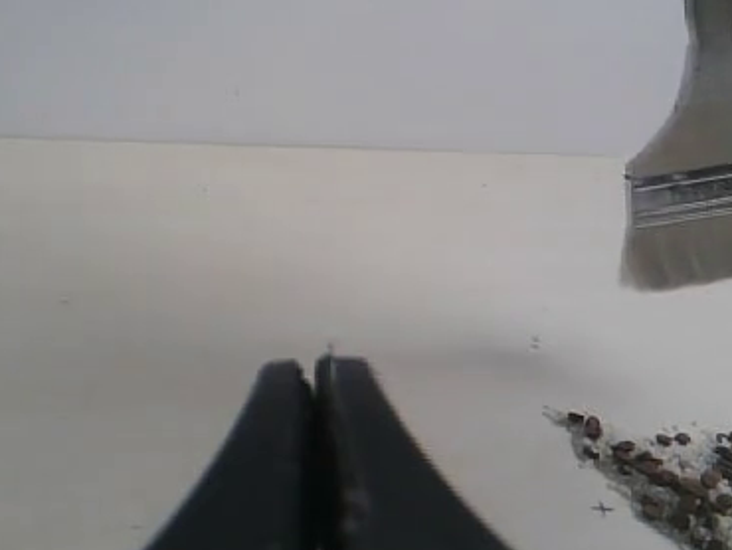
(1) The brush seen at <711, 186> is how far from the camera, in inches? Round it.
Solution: 16 inches
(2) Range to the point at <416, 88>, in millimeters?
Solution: 777 millimeters
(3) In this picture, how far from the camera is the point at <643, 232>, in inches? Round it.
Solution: 16 inches
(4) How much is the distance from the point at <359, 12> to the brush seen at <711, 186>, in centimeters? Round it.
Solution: 37 centimeters
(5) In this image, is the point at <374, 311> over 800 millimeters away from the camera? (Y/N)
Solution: N
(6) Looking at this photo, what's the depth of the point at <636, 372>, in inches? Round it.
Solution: 22 inches
